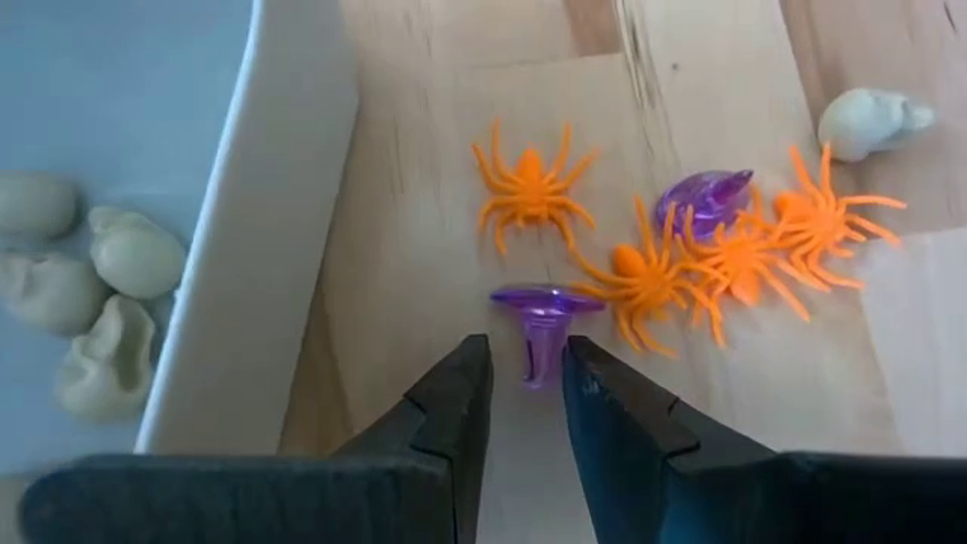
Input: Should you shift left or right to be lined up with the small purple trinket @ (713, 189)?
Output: right
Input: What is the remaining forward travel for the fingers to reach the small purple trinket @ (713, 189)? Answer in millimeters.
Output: 18
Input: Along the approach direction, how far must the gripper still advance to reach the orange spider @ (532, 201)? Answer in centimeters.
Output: 1.7
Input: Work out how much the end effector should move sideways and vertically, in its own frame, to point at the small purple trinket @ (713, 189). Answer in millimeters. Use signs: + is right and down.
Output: (43, -35)
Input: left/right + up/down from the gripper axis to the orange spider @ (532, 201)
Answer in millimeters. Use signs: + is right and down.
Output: (1, -32)
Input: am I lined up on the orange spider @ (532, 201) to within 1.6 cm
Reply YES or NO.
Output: NO.
